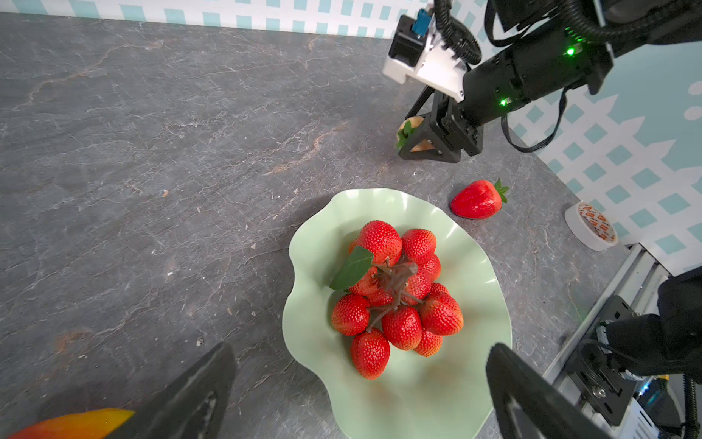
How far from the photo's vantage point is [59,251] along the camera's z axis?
235 millimetres

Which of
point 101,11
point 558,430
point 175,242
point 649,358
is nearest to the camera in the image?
point 558,430

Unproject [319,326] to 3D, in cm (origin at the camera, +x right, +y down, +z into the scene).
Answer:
(-2.8, 9.0, 23.4)

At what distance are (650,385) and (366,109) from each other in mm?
577

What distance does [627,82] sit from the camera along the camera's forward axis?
0.47m

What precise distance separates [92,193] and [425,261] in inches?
13.77

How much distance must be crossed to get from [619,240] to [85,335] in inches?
34.22

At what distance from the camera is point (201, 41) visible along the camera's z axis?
440mm

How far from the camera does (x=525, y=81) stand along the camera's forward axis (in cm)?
23.4

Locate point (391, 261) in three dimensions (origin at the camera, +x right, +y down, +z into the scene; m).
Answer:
(0.038, 0.036, 0.237)

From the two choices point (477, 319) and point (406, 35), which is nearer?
point (406, 35)

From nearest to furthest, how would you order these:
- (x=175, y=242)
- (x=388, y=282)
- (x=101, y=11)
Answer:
(x=388, y=282) → (x=175, y=242) → (x=101, y=11)

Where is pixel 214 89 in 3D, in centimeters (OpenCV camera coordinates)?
(-20.9, -18.7, 39.2)

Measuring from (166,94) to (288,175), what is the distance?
0.666 ft

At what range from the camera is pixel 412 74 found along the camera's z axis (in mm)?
261

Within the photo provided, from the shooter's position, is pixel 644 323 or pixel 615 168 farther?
pixel 615 168

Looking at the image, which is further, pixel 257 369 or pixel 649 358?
pixel 649 358

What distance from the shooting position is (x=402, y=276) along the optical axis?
0.686 feet

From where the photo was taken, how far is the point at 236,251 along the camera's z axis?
0.28m

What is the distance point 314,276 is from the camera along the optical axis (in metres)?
0.24

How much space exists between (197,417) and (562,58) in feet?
1.07

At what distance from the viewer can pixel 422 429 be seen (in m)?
0.19

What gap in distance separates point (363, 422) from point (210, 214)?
0.24m
